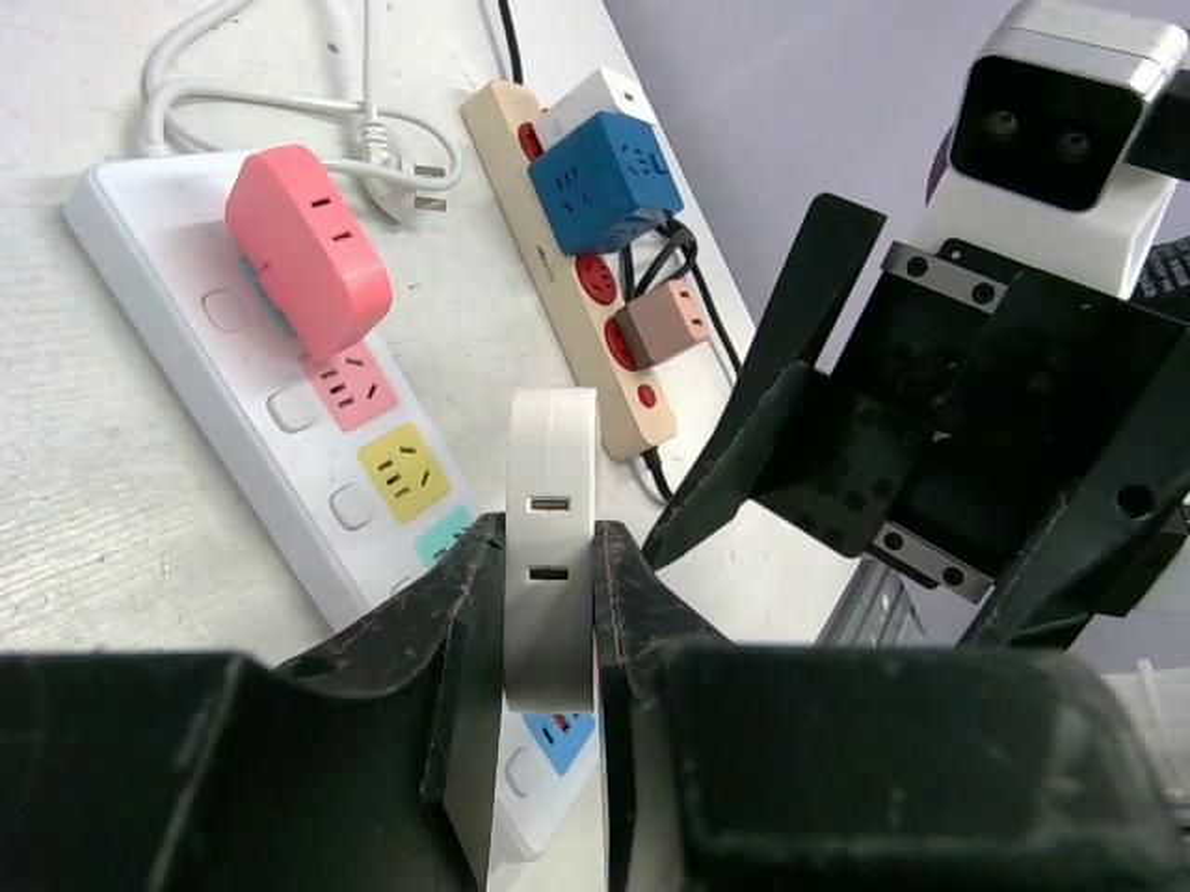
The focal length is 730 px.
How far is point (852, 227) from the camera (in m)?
0.207
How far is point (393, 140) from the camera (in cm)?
40.6
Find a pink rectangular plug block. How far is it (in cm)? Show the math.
Position in the image: (320, 270)
Opposite edges: (249, 159), (364, 337)
Span in the image = √((364 − 249)² + (337 − 159)²) = 212 px
Real span ≈ 6.7 cm
Distance from the camera = focal length × real span ÷ span in the image = 730 × 6.7 ÷ 212 = 23.1 cm
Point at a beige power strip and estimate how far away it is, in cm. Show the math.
Position in the image: (638, 422)
Opposite edges: (490, 85), (646, 448)
Span in the image = √((646 − 490)² + (448 − 85)²) = 395 px
Real span ≈ 24.4 cm
Distance from the camera = focal length × real span ÷ span in the image = 730 × 24.4 ÷ 395 = 45.1 cm
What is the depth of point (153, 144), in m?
0.285
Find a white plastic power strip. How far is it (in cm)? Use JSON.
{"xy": [304, 454], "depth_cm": 26.6}
